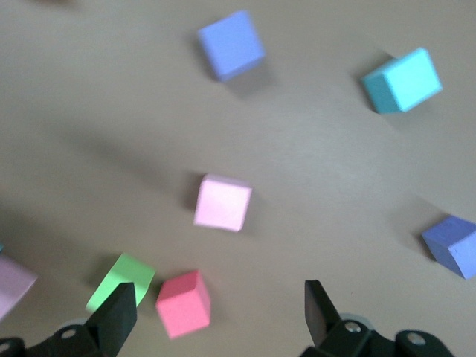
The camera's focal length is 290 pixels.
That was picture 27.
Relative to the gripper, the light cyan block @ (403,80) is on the right.
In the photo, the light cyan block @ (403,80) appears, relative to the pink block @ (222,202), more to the right.
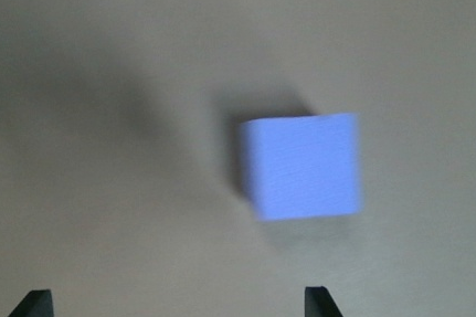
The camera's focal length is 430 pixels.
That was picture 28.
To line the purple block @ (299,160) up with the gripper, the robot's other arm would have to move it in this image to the left.
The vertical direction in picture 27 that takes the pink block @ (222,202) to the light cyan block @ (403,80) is up.
